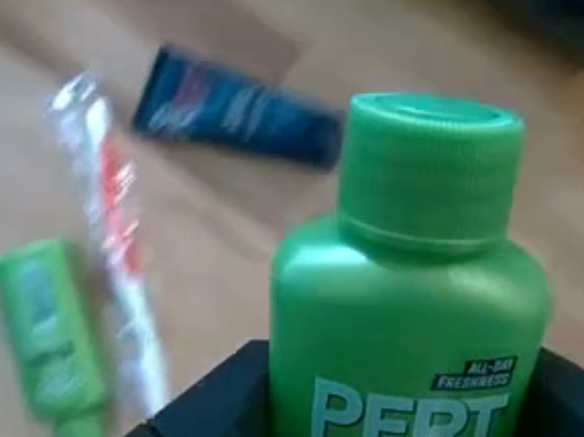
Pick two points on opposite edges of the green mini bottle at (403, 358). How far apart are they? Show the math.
True span ≈ 3.3 cm
Endpoints: (272, 349), (534, 367)
Apparent span = √((534 - 272)² + (367 - 349)²) = 263 px
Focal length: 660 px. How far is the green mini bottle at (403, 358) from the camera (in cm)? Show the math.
Depth = focal length · true span / apparent span = 660 · 3.3 / 263 = 8.3 cm
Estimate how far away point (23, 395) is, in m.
0.317
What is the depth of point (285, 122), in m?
0.298
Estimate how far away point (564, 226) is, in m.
0.319
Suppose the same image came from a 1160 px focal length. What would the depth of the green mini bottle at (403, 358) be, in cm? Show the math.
Depth = focal length · true span / apparent span = 1160 · 3.3 / 263 = 14.6 cm
